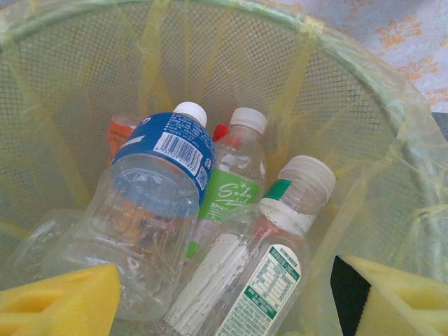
- gripper line to the round pale bag-lined bin at 364,105, vertical (wrist cam): Up: 3 centimetres.
- sensor-to-round pale bag-lined bin at 364,105 distance: 16 centimetres.
- the round pale bag-lined bin at 364,105 side relative to gripper (left/right): Right.
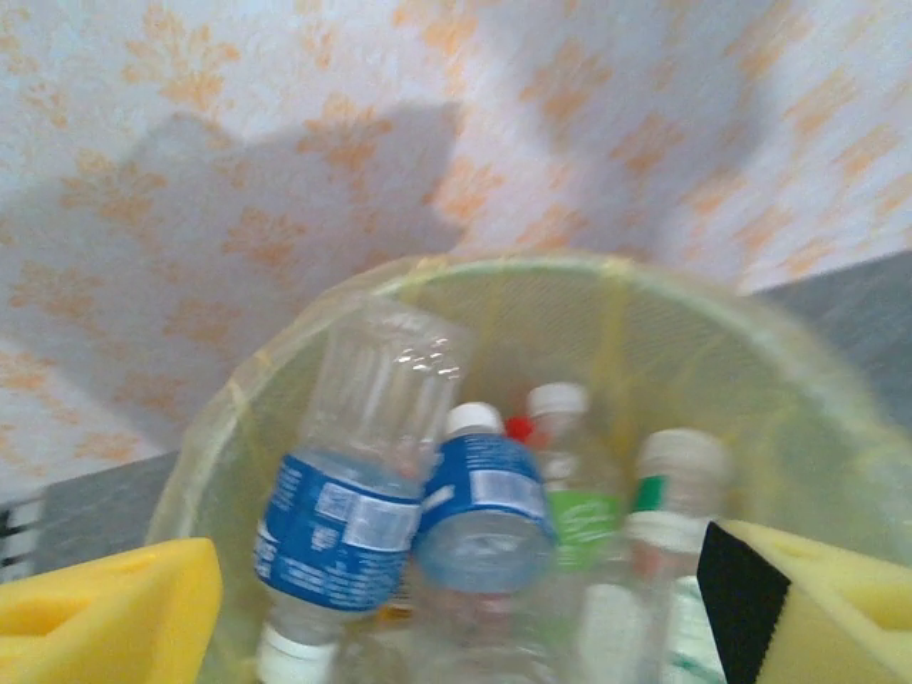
- sensor-to-blue-labelled bottle at 349,499 distance: 21 centimetres.
- the blue-labelled bottle at 349,499 side relative to gripper (left/right): Left.
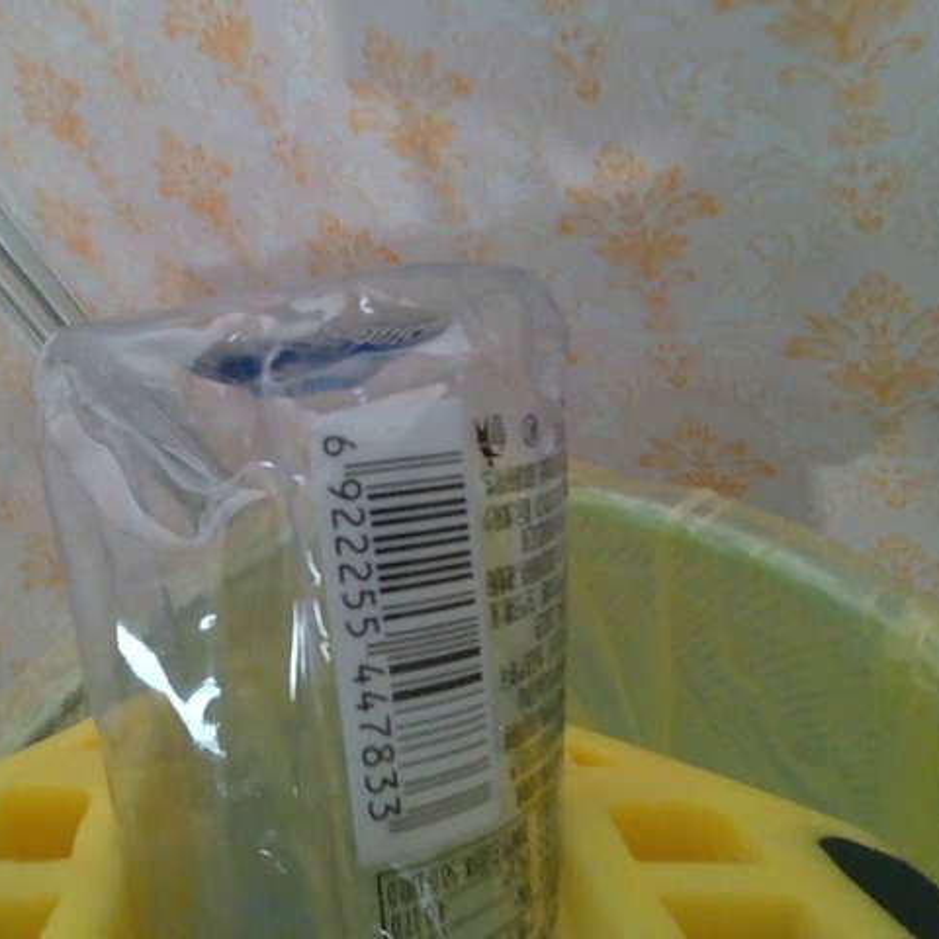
- sensor-to-yellow-green bag at 750,609 distance: 17 centimetres.
- the yellow-green bag at 750,609 side relative to gripper (left/right): Right.
